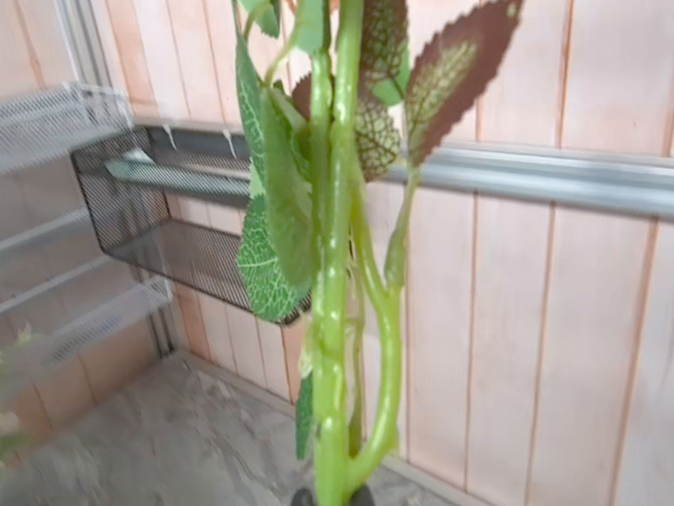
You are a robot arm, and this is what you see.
> Along the viewing direction, how far away is the spot at pixel (x=258, y=394)?
[1] 0.510 metres
[2] 0.763 metres
[3] 1.142 metres
[2]
> Which of the two, the spot at pixel (x=584, y=399) or the spot at pixel (x=392, y=460), is further from the camera?
[1] the spot at pixel (x=392, y=460)
[2] the spot at pixel (x=584, y=399)
[1]
> What distance is the spot at pixel (x=582, y=448) from the camera at?
[1] 0.499 metres
[2] 0.217 metres
[3] 0.758 metres
[4] 0.329 metres
[1]
> What's the depth of the spot at pixel (x=231, y=329) in this frame?
[1] 0.798 metres
[2] 1.647 metres
[3] 2.366 metres
[4] 1.146 metres
[1]
> Estimate how far from the lens the spot at pixel (x=610, y=44) is.
[1] 0.362 metres
[2] 0.185 metres
[3] 0.095 metres
[1]
